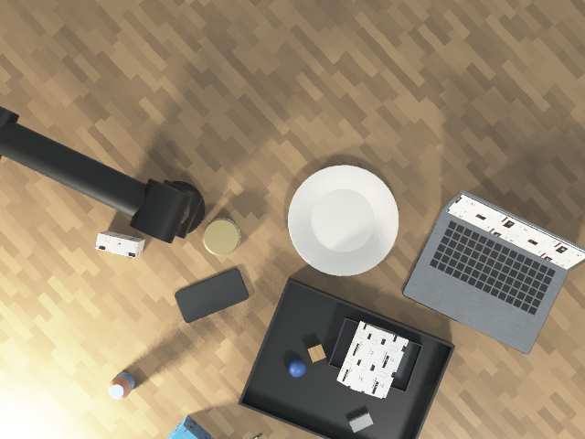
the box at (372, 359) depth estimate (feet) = 12
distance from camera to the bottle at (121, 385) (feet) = 11
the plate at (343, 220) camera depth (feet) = 12
